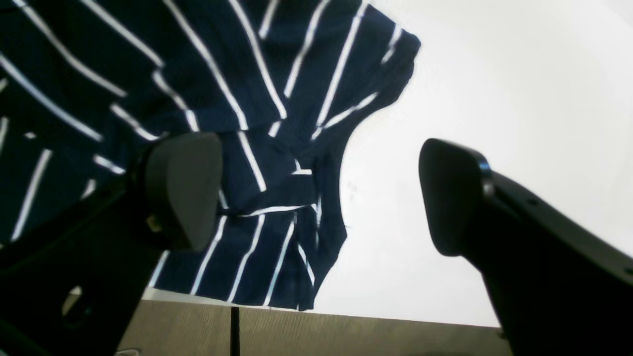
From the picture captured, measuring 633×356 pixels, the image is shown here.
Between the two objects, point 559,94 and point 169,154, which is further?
point 559,94

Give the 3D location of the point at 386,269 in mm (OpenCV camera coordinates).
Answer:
(64, 85, 251)

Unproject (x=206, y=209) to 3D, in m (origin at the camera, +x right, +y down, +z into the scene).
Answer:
(-0.035, 0.010, 0.085)

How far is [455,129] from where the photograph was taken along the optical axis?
0.234m

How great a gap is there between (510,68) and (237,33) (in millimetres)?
229

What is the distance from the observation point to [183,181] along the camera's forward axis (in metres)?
0.071

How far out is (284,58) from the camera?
17.5 cm

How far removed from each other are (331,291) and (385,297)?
6.0 cm

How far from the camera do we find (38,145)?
14.9 cm

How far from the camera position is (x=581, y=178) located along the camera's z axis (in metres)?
0.309

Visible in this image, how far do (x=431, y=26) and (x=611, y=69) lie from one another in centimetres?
23.4

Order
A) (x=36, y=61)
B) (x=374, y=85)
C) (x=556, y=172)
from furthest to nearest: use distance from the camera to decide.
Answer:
1. (x=556, y=172)
2. (x=374, y=85)
3. (x=36, y=61)

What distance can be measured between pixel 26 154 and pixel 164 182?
0.151 metres

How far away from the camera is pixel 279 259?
0.205 meters

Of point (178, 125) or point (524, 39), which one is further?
point (524, 39)

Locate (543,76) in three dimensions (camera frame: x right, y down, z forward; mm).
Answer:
(210, -95, 249)

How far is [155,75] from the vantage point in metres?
0.157

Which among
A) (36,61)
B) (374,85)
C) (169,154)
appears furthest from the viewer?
(374,85)

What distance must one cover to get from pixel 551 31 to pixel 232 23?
274mm

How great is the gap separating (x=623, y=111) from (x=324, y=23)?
366 mm

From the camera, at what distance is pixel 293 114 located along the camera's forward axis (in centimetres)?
18.6

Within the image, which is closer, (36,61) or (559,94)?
(36,61)

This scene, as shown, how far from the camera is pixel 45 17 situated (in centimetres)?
13.5
